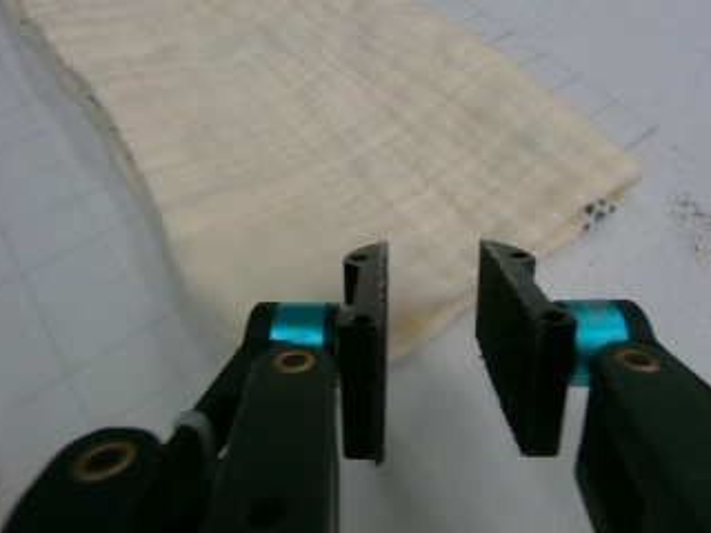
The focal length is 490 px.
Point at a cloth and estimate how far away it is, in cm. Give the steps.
Location: (321, 127)
Endpoints: (127, 178), (636, 178)
Size in the image = 636 − 127 = 509 px
Physical size ≈ 17.5 cm
Distance from the camera = focal length × physical size ÷ size in the image = 490 × 17.5 ÷ 509 = 16.8 cm
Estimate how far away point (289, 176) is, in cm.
16.9
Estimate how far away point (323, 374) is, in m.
0.065
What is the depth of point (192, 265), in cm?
14.9
